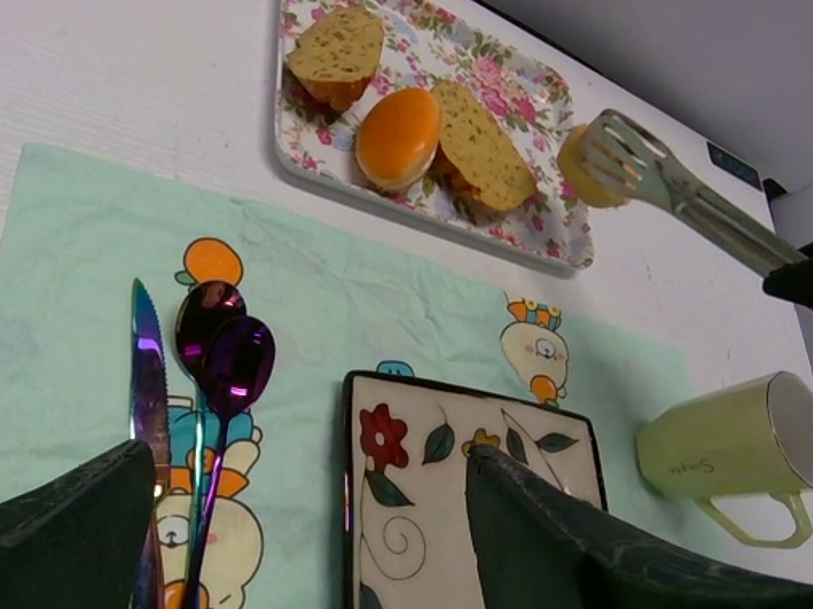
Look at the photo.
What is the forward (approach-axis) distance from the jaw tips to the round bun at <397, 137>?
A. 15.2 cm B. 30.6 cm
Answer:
B
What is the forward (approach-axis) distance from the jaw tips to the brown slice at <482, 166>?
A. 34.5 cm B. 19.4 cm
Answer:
A
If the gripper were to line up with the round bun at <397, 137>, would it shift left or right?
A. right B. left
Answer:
A
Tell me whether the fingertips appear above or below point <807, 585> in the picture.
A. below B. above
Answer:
B
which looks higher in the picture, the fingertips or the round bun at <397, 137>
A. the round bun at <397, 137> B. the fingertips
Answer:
A
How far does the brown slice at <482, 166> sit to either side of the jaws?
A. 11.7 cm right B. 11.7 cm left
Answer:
A
